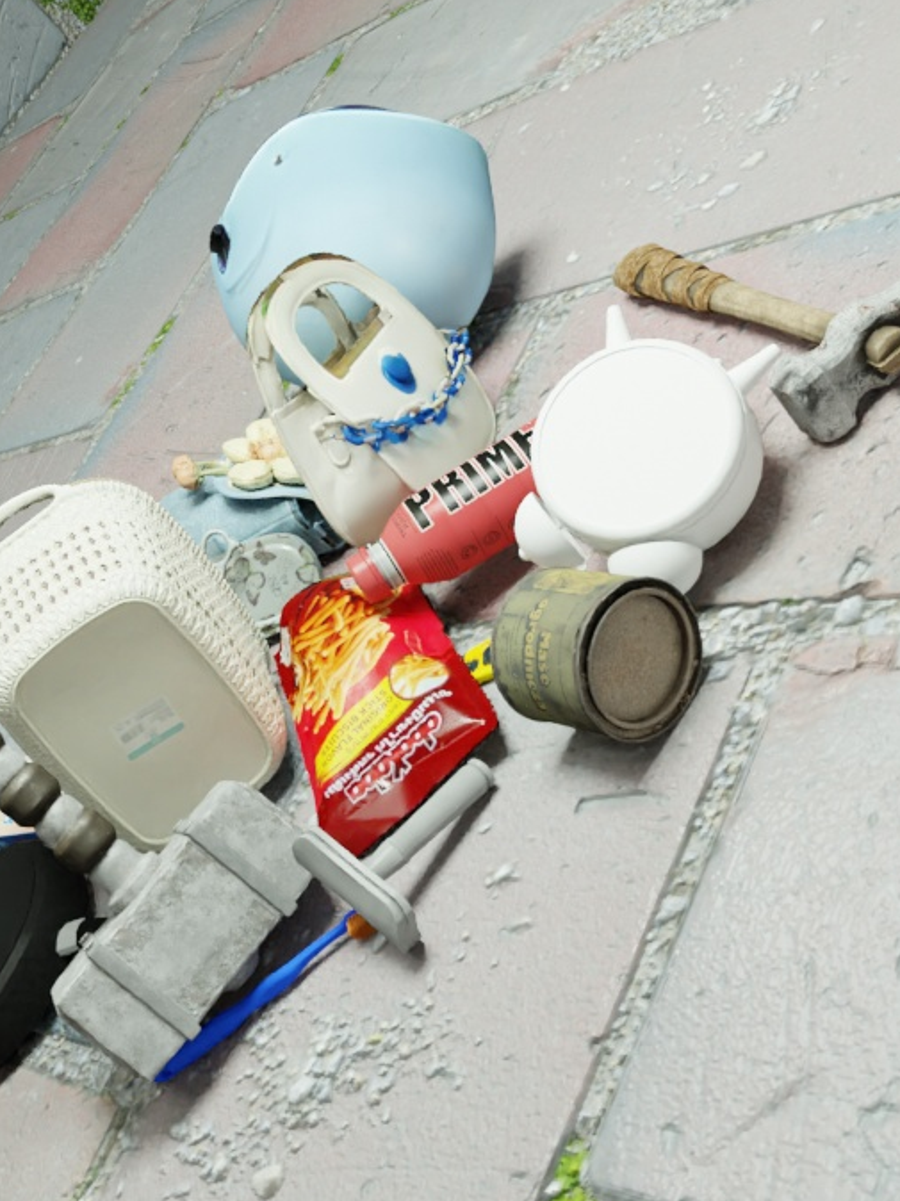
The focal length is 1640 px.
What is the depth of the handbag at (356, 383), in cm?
116.1
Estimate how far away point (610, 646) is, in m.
0.86
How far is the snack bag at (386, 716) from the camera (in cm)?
106.4
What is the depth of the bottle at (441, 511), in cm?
107.2
